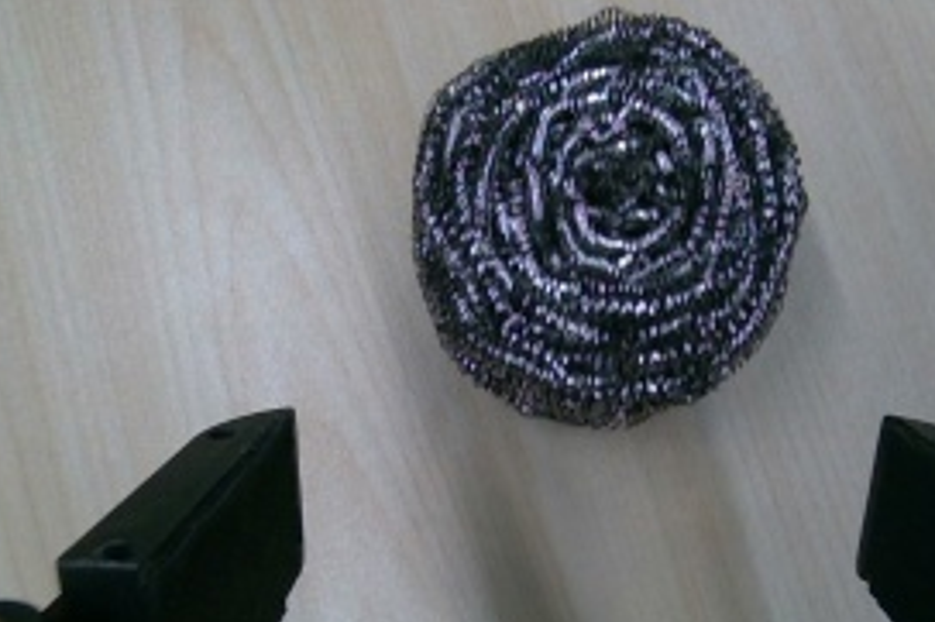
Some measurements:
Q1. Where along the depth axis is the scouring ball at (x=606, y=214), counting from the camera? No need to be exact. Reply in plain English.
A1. From the lens, the scouring ball at (x=606, y=214) is about 10 centimetres away.

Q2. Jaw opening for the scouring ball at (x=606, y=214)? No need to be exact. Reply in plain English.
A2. The scouring ball at (x=606, y=214) measures 6 centimetres across.

